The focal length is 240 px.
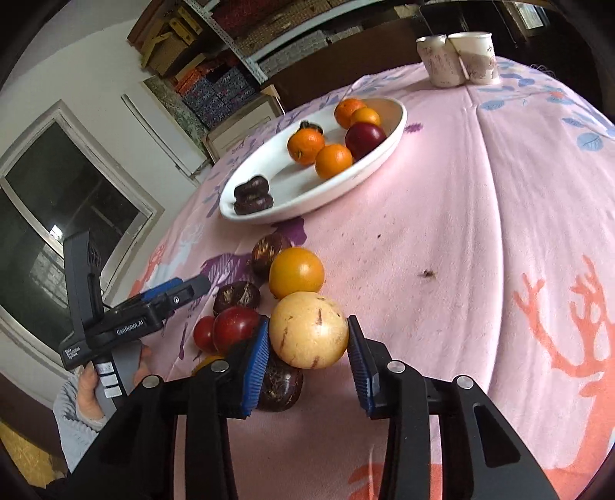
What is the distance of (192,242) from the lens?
0.369 m

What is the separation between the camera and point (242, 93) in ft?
3.730

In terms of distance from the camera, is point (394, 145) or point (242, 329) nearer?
point (242, 329)

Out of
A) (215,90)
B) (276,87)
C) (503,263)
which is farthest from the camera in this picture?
(215,90)

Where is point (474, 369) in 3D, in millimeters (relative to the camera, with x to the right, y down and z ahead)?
(75, 49, 80)

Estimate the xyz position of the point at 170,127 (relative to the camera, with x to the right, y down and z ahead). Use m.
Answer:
(-0.915, -0.894, 1.182)

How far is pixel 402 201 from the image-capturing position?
6.69 inches

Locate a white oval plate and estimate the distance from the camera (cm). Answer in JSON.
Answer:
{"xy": [388, 144], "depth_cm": 16.7}

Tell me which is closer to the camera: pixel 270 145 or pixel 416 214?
pixel 416 214

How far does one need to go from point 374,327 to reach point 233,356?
3.08 inches

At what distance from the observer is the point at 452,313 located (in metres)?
0.103

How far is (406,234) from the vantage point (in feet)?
0.494

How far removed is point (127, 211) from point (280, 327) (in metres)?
1.535

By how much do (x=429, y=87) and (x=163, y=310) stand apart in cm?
45.9

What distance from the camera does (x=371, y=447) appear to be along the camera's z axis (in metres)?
0.083

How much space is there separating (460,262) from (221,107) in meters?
1.658

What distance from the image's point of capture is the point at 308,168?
0.272 m

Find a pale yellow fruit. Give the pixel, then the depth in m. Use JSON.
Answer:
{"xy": [308, 330], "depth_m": 0.099}

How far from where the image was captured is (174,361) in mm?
206
